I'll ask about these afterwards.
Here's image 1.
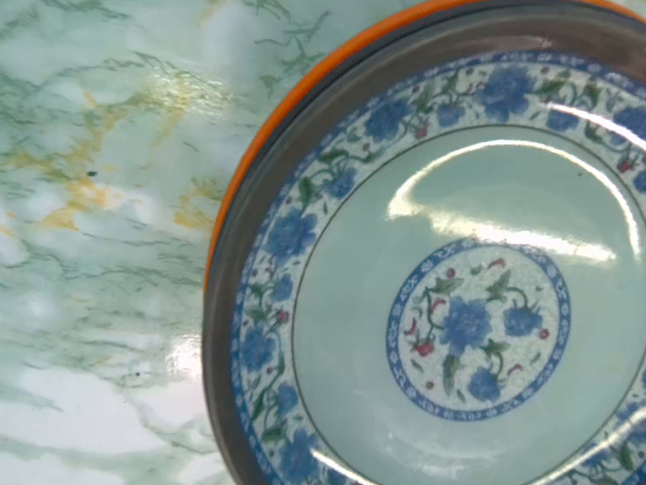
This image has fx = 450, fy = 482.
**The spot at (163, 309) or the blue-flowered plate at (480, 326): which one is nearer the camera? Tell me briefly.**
Should be the blue-flowered plate at (480, 326).

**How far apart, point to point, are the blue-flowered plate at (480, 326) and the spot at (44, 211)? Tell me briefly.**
Roughly 13.3 cm in a straight line.

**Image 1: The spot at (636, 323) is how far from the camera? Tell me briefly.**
Somewhere near 12.7 cm.

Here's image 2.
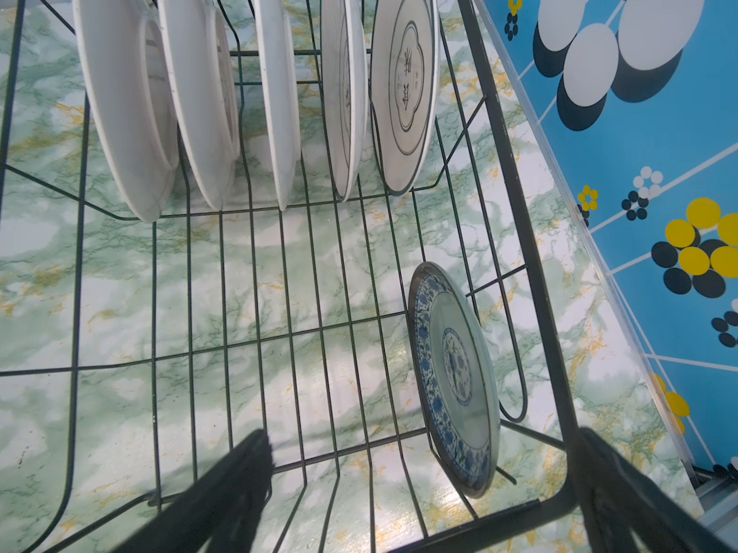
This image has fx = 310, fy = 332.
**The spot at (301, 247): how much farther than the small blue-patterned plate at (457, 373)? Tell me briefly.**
The gap is 12.5 cm.

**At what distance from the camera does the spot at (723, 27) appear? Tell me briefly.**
Around 20.8 cm.

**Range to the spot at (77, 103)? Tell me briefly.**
35.7 cm from the camera.

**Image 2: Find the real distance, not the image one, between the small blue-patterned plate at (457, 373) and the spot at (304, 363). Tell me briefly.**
15.5 cm

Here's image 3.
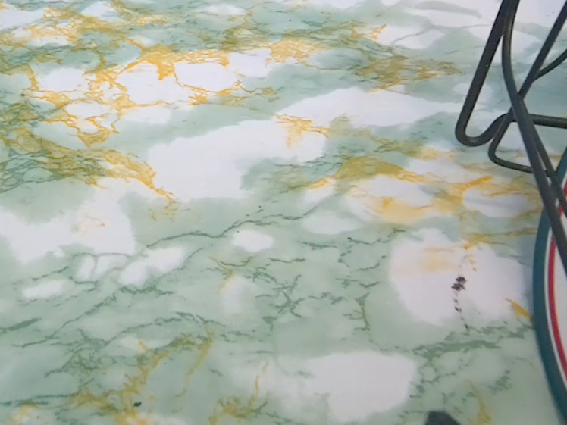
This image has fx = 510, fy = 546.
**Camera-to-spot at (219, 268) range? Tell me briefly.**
22.1 cm.

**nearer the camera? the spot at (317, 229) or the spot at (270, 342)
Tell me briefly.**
I'd say the spot at (270, 342).

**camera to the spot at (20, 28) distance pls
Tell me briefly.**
Its depth is about 30.0 cm.

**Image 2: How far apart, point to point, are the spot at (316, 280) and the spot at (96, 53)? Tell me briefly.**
Somewhere around 19.8 cm.

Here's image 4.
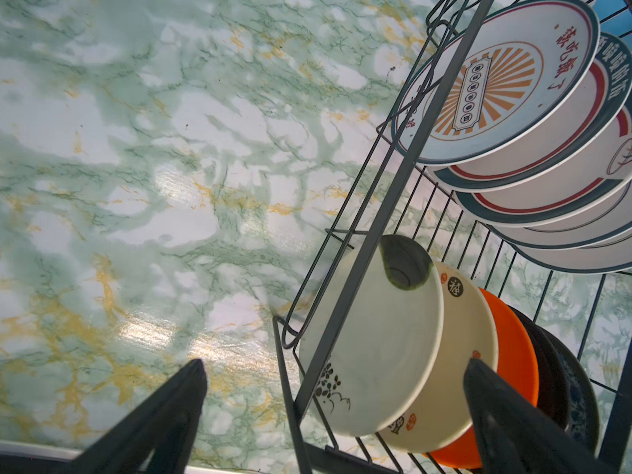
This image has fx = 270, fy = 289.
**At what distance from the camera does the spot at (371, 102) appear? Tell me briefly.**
Around 31.1 cm.

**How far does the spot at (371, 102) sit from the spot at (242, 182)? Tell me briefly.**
They're about 17.8 cm apart.

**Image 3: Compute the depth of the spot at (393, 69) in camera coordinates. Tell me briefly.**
It's 32.2 cm away.

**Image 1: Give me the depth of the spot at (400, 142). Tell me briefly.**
Maybe 10.8 cm.

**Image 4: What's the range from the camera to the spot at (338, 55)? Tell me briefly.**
Looks like 29.6 cm.

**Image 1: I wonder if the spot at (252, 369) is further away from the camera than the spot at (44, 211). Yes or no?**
no

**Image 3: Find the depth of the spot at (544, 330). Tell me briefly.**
Roughly 21.4 cm.

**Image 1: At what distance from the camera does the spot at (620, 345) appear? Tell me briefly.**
12.8 cm, roughly.

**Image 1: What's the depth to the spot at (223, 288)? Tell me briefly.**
The depth is 10.6 cm.

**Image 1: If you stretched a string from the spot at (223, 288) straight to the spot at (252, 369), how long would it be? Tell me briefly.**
I'd say 2.4 cm.

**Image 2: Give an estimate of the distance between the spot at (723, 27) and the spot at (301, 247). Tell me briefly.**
roughly 40.4 cm

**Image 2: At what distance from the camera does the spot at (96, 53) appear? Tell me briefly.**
Somewhere near 18.9 cm.

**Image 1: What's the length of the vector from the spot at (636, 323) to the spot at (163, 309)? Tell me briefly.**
I'd say 14.5 cm.

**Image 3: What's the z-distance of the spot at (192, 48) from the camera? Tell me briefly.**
31.0 cm or so.

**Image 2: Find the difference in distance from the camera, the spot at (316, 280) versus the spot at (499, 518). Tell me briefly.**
The spot at (316, 280) sits 17.2 cm further back.

